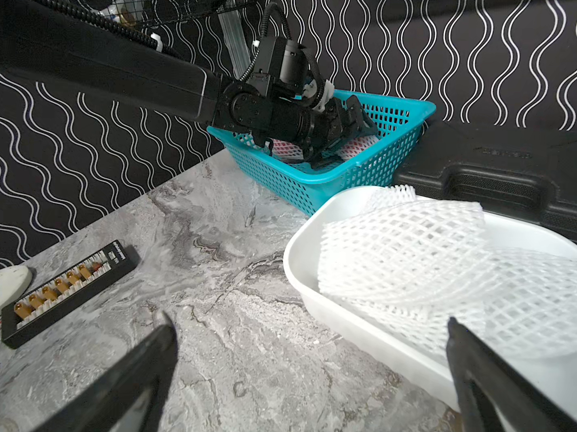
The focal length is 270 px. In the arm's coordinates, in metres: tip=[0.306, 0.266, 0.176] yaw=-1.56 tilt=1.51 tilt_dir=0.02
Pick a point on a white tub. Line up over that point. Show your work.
White tub: pixel (379, 340)
Spot straight below the gripper: below the picture
Offset right in the picture ≈ 0.030 m
Offset up in the picture ≈ 0.062 m
Picture right, in the arm's axes = (cos(yaw), sin(yaw)) = (cos(-1.56), sin(-1.56)) = (0.011, -1.000)
Picture up, in the arm's axes = (-sin(yaw), cos(yaw)) = (1.000, 0.011)
Move = offset right · picture right + offset up · picture up = 0.030 · (0.011, -1.000) + 0.062 · (1.000, 0.011) = (0.062, -0.029) m
Goal = tip + move = (0.306, 0.266) + (0.062, -0.029) = (0.368, 0.237) m
Length of the move = √(0.062² + (-0.029)²) = 0.068 m
Lined up to begin with (within 0.02 m)? 0.068 ≥ 0.02, so no
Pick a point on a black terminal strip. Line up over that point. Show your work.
Black terminal strip: pixel (69, 290)
Spot straight below the gripper: below the picture
Offset right in the picture ≈ -0.346 m
Offset up in the picture ≈ 0.181 m
Picture right, in the arm's axes = (cos(yaw), sin(yaw)) = (cos(-1.56), sin(-1.56)) = (0.011, -1.000)
Picture up, in the arm's axes = (-sin(yaw), cos(yaw)) = (1.000, 0.011)
Move = offset right · picture right + offset up · picture up = -0.346 · (0.011, -1.000) + 0.181 · (1.000, 0.011) = (0.177, 0.348) m
Goal = tip + move = (0.306, 0.266) + (0.177, 0.348) = (0.483, 0.614) m
Length of the move = √(0.177² + 0.348²) = 0.390 m
Lined up to begin with (within 0.02 m)? 0.390 ≥ 0.02, so no
